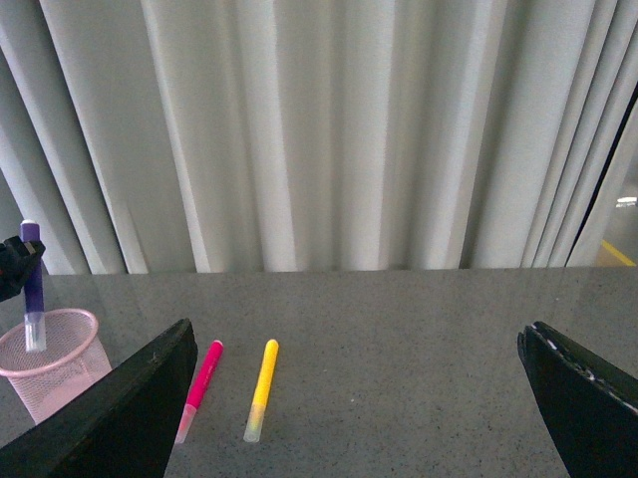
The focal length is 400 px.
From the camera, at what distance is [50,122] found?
0.53 m

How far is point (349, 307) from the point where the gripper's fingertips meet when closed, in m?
0.48

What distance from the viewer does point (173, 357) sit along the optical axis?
8.7 centimetres

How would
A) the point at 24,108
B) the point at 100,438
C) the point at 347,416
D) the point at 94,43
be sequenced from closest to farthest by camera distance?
the point at 100,438 < the point at 347,416 < the point at 94,43 < the point at 24,108

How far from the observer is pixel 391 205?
2.013 ft

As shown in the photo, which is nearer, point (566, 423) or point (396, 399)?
point (566, 423)

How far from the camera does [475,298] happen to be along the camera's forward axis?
59.2cm

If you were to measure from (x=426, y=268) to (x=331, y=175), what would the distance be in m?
0.23

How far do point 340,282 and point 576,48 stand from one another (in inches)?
17.20

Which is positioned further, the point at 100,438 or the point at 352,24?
the point at 352,24

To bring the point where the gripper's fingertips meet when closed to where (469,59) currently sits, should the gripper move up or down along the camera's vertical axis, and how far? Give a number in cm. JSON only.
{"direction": "up", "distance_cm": 25.7}

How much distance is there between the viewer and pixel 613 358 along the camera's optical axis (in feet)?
1.58

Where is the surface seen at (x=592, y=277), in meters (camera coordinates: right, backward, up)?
(0.436, -0.628, -0.054)

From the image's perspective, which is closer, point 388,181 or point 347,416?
point 347,416

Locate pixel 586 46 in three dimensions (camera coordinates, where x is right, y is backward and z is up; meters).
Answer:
(0.322, -0.474, 0.239)

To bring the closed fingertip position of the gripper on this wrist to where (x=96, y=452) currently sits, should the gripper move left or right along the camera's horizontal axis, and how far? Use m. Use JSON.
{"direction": "left", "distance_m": 0.044}

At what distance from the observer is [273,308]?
0.58 meters

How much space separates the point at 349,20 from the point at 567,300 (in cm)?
50.2

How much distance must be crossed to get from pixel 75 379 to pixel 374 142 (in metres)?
0.46

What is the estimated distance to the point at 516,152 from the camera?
56.0cm

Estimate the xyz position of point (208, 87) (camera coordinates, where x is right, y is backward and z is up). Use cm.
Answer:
(-15.4, -55.2, 21.9)

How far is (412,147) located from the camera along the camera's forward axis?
611mm

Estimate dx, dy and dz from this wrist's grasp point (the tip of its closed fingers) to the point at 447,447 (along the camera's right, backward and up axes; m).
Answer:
(0.115, -0.280, -0.175)

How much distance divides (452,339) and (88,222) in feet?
1.85

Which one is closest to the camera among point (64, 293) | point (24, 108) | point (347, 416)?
point (347, 416)

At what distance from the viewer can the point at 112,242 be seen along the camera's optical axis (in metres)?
0.66

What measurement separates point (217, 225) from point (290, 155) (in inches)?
6.94
